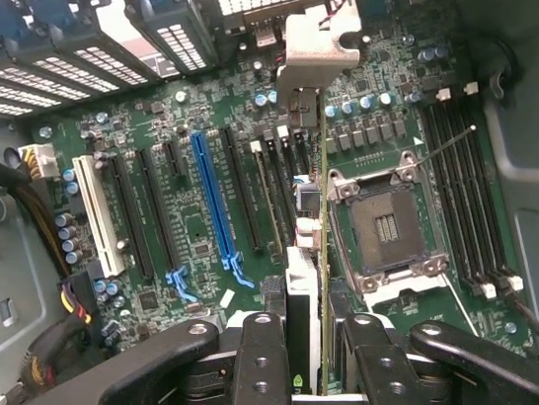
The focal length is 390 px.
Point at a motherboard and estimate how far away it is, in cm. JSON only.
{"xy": [196, 173], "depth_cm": 28.1}
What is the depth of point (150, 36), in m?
0.190
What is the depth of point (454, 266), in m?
0.289
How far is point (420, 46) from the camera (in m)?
0.284
